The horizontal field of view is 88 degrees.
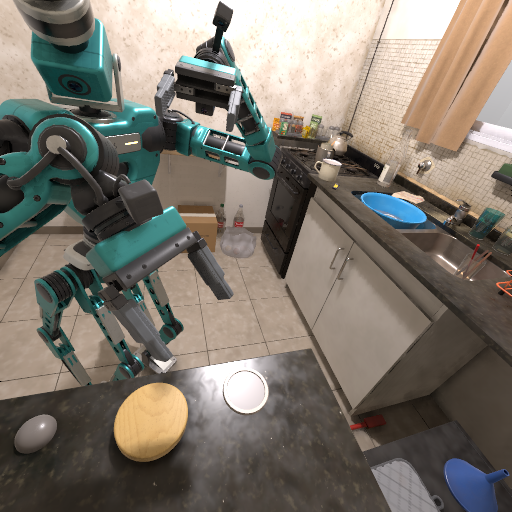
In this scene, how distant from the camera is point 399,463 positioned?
0.649 meters

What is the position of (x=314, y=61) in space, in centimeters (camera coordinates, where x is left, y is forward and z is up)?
(-40.9, 183.0, 136.1)

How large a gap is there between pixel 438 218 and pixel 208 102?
1.291 meters

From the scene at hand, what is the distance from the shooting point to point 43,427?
1.161ft

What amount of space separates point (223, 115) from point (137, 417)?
1954 millimetres

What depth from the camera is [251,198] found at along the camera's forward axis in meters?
2.361

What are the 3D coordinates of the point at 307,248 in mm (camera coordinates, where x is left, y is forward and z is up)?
(-325, 1652, 47)

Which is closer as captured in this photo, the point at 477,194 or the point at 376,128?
the point at 477,194

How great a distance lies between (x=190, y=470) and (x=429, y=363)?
1.189 metres

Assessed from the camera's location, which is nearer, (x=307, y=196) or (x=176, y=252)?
(x=176, y=252)

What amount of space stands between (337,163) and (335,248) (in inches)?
18.93

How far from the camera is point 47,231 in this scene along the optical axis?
2.035m

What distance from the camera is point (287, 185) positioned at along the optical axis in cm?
179.2

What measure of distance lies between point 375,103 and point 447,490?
2.066 m

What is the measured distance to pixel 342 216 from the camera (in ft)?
4.417

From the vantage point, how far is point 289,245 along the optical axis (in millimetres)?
1903

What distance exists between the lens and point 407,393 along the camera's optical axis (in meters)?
1.370

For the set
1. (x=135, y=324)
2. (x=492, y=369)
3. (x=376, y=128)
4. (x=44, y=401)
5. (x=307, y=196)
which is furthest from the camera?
(x=376, y=128)

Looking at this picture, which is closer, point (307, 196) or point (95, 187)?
point (95, 187)

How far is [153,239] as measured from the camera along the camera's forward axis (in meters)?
0.272

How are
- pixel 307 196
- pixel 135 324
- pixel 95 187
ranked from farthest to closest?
pixel 307 196 > pixel 135 324 > pixel 95 187

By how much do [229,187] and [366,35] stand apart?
1.437m

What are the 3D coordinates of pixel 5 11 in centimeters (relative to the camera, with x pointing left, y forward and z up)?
(126.2, 131.8, 123.2)
